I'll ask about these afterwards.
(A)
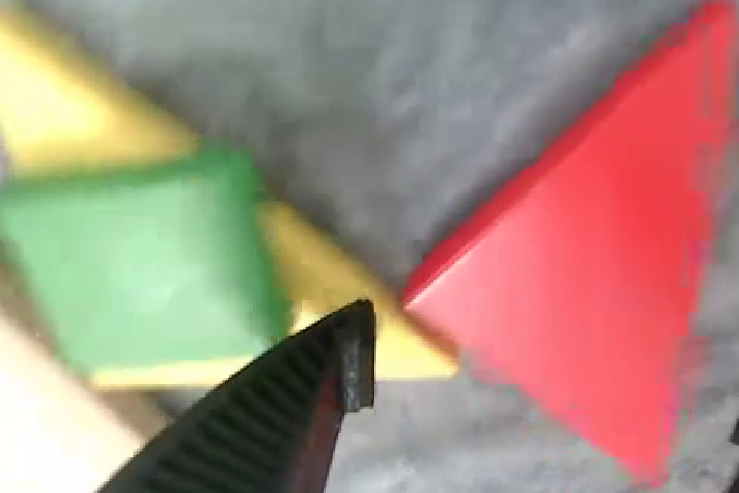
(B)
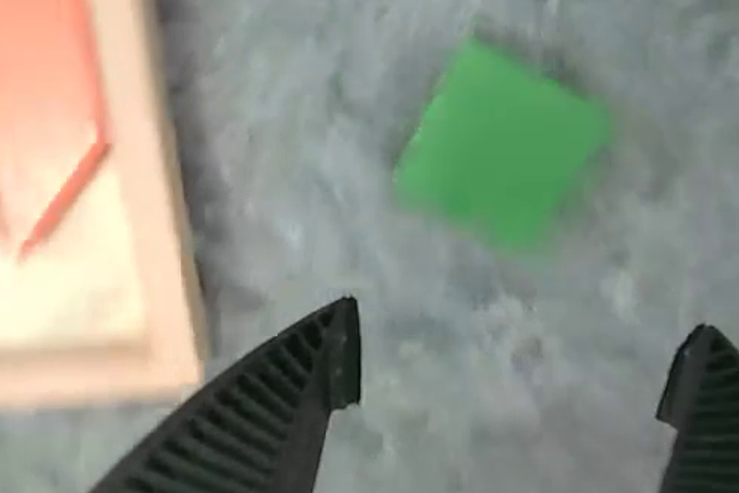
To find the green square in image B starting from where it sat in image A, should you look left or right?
right
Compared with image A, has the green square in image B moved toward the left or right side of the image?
right
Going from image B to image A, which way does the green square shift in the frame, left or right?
left
